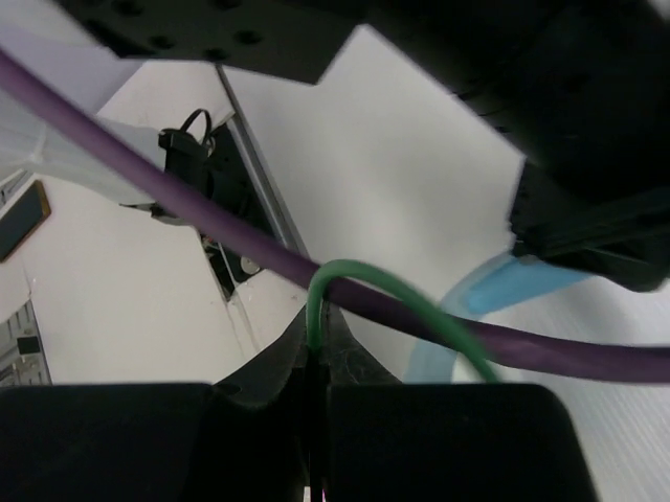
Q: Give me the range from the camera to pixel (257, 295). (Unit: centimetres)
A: 48.1 cm
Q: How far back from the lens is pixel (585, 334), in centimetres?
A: 33.0 cm
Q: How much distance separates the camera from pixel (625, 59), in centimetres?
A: 11.3 cm
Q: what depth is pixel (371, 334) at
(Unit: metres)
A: 0.415 m
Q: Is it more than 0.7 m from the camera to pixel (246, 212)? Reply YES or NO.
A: NO
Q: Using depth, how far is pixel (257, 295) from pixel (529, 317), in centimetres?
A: 28.8 cm
